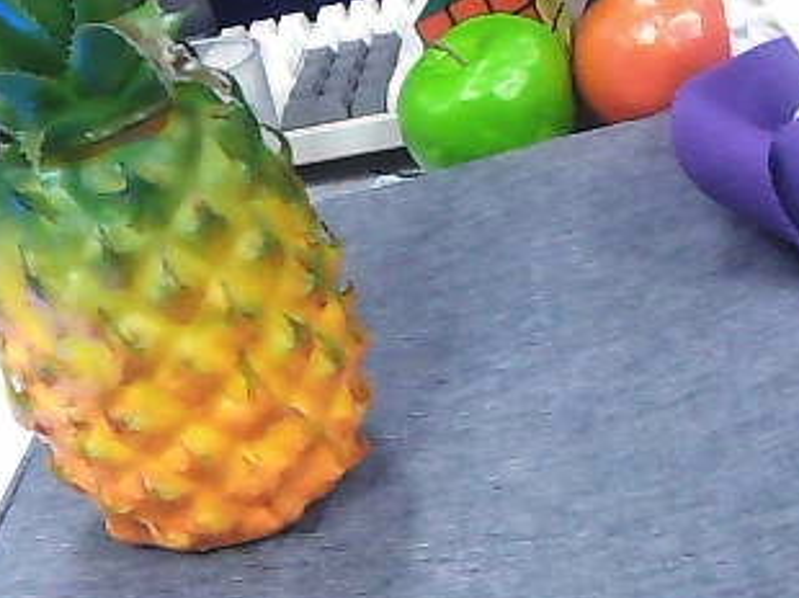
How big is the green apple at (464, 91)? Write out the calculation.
True size: about 7.8 cm
Endpoints: (398, 110), (569, 61)
Apparent size = sqrt((569 - 398)^2 + (110 - 61)^2) = 178 px
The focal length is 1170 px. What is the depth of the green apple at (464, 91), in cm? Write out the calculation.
Depth = focal length * true size / apparent size = 1170 * 7.8 / 178 = 51.3 cm
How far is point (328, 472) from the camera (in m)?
0.34
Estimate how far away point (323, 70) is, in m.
0.63
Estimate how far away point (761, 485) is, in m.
0.30
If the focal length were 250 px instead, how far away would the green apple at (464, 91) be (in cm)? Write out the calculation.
Depth = focal length * true size / apparent size = 250 * 7.8 / 178 = 11.0 cm
